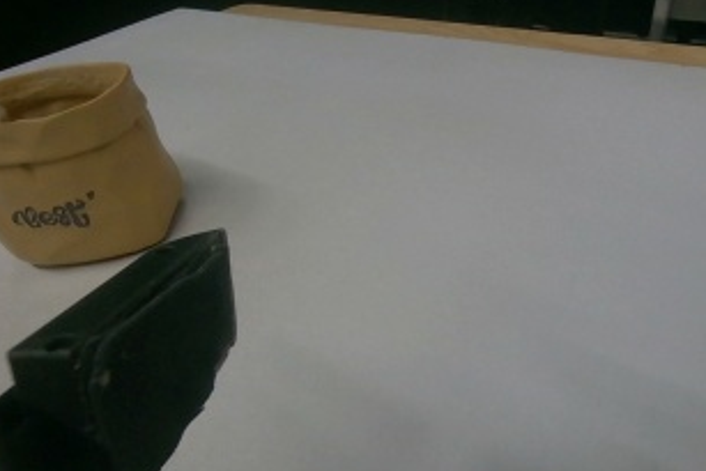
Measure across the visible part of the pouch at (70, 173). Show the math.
Real size ~ 10.2 cm
Edges: (23, 73), (110, 258)
Size in the image = sqrt((110 - 23)**2 + (258 - 73)**2) = 204 px
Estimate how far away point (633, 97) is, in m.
0.327
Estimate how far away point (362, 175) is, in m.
0.284
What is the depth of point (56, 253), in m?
0.233
